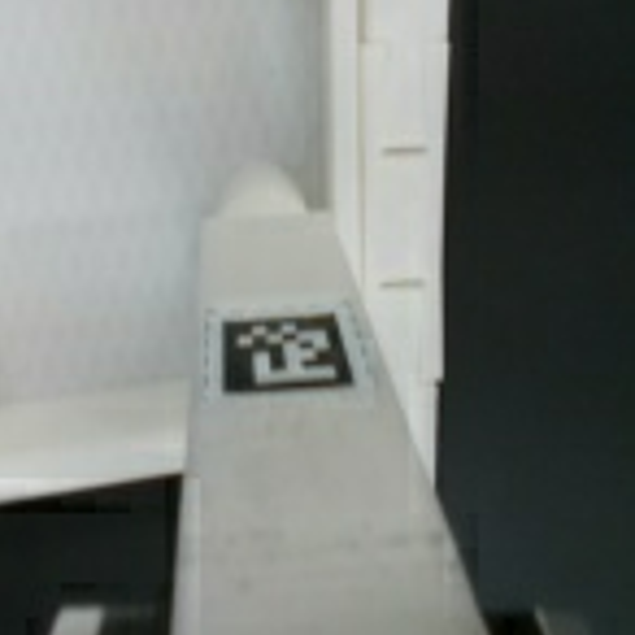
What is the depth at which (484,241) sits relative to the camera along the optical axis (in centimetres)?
21.3

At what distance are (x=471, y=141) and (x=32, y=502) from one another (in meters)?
0.148

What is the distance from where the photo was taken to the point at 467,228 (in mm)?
212

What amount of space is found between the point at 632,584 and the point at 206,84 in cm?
16.7

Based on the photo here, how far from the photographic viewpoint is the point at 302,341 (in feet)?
0.399

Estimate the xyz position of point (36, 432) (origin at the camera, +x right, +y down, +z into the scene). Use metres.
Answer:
(-0.078, 0.018, 0.188)

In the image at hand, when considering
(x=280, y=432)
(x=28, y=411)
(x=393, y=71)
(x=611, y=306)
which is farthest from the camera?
(x=611, y=306)

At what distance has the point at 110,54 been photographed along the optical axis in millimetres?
190

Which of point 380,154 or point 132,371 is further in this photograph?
point 132,371

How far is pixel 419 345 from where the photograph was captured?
0.185 metres

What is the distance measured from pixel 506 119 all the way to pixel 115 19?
115 mm

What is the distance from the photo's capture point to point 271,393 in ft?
0.298

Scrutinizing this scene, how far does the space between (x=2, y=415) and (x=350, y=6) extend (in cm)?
12.0

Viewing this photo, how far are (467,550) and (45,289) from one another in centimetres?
14.0

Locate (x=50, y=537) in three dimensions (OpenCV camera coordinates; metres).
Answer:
(-0.083, 0.039, 0.211)

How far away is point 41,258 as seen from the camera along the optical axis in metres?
0.196

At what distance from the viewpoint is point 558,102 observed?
0.209 m

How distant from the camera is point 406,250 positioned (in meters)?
0.181

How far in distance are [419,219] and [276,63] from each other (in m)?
0.049

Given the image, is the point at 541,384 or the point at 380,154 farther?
the point at 541,384

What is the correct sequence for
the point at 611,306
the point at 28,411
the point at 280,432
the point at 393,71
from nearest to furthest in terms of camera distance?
1. the point at 280,432
2. the point at 393,71
3. the point at 28,411
4. the point at 611,306

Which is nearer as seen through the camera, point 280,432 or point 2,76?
point 280,432

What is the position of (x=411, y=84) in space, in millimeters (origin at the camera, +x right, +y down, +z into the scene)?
(24, -33, 176)
